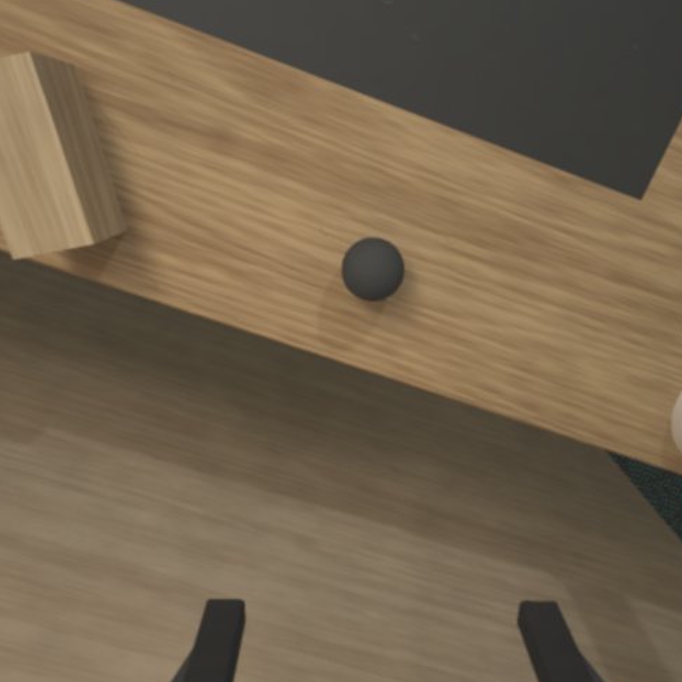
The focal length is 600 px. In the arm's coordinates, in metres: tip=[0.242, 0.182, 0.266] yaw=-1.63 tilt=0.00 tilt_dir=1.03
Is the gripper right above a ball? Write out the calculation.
Ball: at (372, 269)
Going straight down, the gripper lands at: (357, 299)
Gap right in the picture ≈ 0.008 m
Gap up in the picture ≈ 0.029 m
Picture right, in the arm's axes = (cos(yaw), sin(yaw)) = (cos(-1.63), sin(-1.63)) = (-0.059, -0.998)
Picture up, in the arm's axes = (-sin(yaw), cos(yaw)) = (0.998, -0.059)
Move = gap right × picture right + gap up × picture up = 0.008 × (-0.059, -0.998) + 0.029 × (0.998, -0.059) = (0.028, -0.010) m
New position = tip + move = (0.242, 0.182) + (0.028, -0.010) = (0.270, 0.172) m
Length of the move = √(0.028² + (-0.010)²) = 0.030 m
Lined up (within 0.02 m)? 0.030 ≥ 0.02, so no
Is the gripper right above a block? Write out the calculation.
Block: at (37, 152)
Going straight down, the gripper lands at: (357, 299)
Gap right in the picture ≈ -0.173 m
Gap up in the picture ≈ 0.091 m
Picture right, in the arm's axes = (cos(yaw), sin(yaw)) = (cos(-1.63), sin(-1.63)) = (-0.059, -0.998)
Picture up, in the arm's axes = (-sin(yaw), cos(yaw)) = (0.998, -0.059)
Move = gap right × picture right + gap up × picture up = -0.173 × (-0.059, -0.998) + 0.091 × (0.998, -0.059) = (0.101, 0.167) m
New position = tip + move = (0.242, 0.182) + (0.101, 0.167) = (0.343, 0.349) m
Length of the move = √(0.101² + 0.167²) = 0.195 m
Lined up (within 0.02 m)? 0.195 ≥ 0.02, so no
